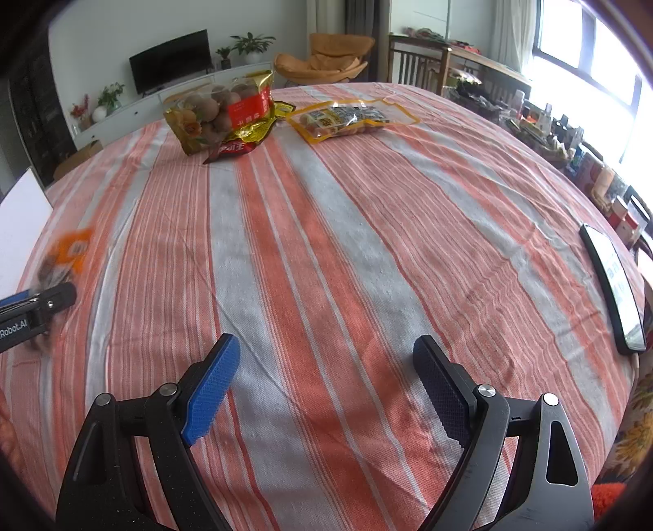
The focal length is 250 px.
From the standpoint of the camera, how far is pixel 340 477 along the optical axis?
0.268ft

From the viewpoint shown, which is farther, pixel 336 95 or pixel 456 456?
pixel 336 95

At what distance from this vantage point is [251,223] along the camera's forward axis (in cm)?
17.7

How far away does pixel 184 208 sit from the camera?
194 millimetres

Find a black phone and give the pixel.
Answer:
[614,286]

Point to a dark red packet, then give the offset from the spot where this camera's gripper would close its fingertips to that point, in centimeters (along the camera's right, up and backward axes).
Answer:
(233, 149), offset (-9.9, 16.7, -10.9)

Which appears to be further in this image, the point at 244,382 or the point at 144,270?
the point at 144,270

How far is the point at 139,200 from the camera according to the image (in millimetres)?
211

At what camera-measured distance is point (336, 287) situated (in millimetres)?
143

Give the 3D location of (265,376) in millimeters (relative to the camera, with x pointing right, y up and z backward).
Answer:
(-28, -51, -112)

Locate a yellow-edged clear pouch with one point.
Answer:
(347, 121)

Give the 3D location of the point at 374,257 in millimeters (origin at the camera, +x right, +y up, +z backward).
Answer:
(32, 8, -156)

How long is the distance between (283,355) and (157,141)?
16.48 inches

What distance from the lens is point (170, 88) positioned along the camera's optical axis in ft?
5.573

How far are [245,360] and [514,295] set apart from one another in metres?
0.172

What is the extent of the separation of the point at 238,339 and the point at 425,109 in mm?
473

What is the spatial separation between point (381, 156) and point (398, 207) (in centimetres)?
8.7

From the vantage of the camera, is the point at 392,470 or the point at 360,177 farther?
the point at 360,177

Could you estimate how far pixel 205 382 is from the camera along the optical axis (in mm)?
76

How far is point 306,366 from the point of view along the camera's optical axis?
0.378 ft
